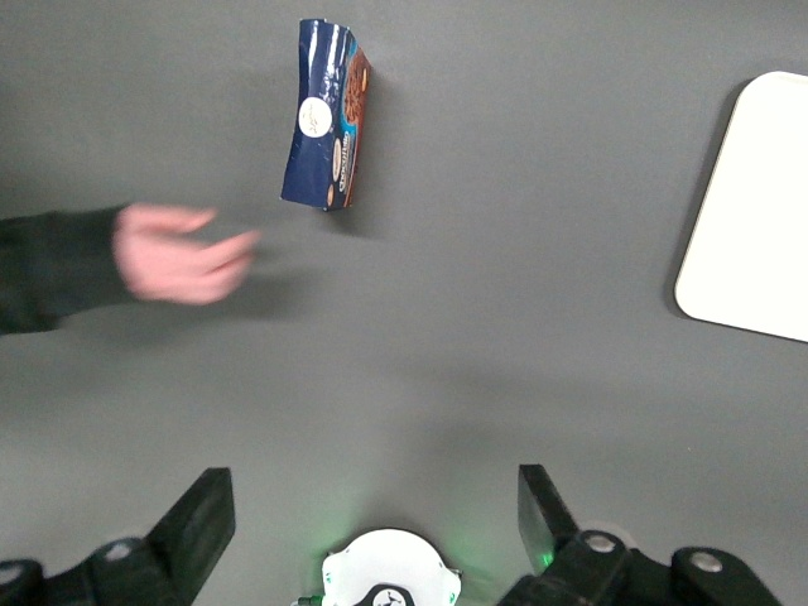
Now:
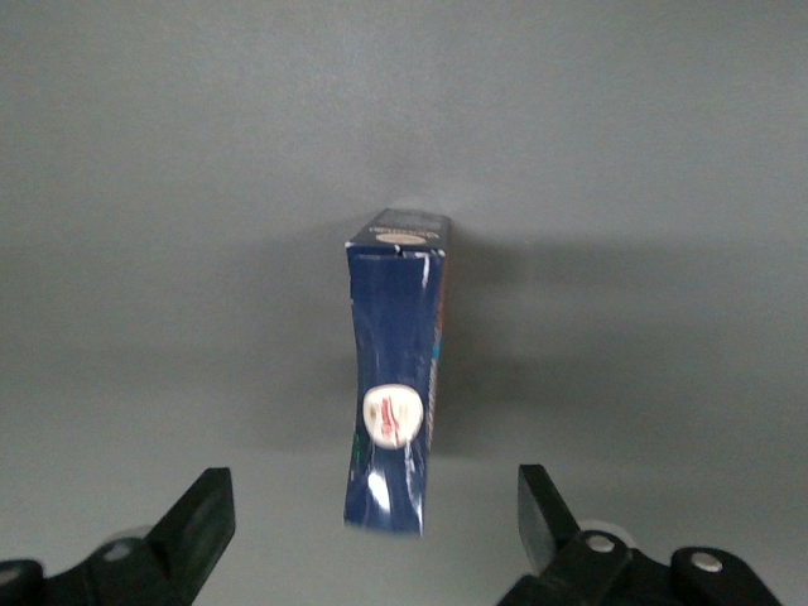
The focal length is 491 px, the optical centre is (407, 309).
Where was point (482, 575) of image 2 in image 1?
out of view
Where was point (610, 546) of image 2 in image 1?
on the gripper
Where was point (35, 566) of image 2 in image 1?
on the gripper
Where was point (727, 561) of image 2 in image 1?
on the gripper
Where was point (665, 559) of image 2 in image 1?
on the gripper
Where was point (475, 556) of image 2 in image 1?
out of view
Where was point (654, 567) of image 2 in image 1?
on the gripper
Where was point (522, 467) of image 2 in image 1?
on the gripper
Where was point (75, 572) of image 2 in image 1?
on the gripper
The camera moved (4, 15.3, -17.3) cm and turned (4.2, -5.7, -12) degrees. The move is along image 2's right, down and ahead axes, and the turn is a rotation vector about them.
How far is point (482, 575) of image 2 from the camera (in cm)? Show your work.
In image 1: out of view, so can't triangulate
Depth ≈ 34.4 cm
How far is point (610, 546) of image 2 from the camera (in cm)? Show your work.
In image 1: it moves with the camera, so can't triangulate
Depth ≈ 10.1 cm
